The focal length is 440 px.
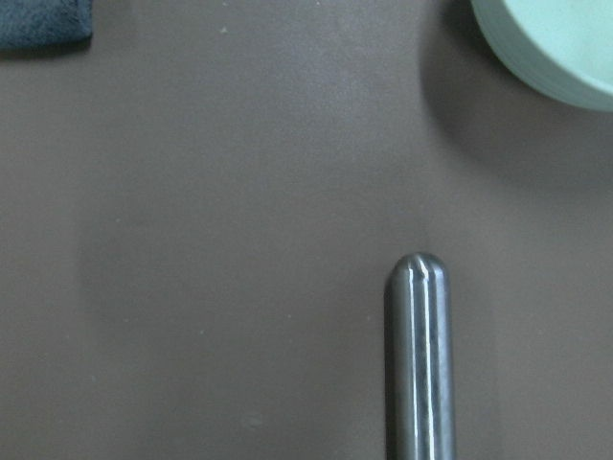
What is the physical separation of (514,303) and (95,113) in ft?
0.701

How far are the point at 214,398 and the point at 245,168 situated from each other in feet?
0.345

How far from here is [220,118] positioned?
20.6cm

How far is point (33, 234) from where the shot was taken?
0.655 feet

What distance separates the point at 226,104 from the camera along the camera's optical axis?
20.7 centimetres

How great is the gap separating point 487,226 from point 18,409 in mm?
228

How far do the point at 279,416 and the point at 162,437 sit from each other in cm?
5.3

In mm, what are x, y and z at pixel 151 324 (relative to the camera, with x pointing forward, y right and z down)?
(199, -70, 43)

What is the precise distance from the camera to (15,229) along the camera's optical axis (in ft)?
0.655

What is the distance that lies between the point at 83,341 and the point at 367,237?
13.6 cm

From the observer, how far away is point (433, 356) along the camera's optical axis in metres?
0.184

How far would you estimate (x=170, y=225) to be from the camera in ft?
0.664

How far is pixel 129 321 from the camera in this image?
7.84 inches

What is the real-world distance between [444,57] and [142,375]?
0.204m

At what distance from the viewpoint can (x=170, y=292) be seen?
201 millimetres

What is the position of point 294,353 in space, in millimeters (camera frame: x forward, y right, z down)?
(201, -6, 56)

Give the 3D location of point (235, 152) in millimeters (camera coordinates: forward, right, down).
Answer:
(206, -34, -35)

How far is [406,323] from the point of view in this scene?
18.6 centimetres
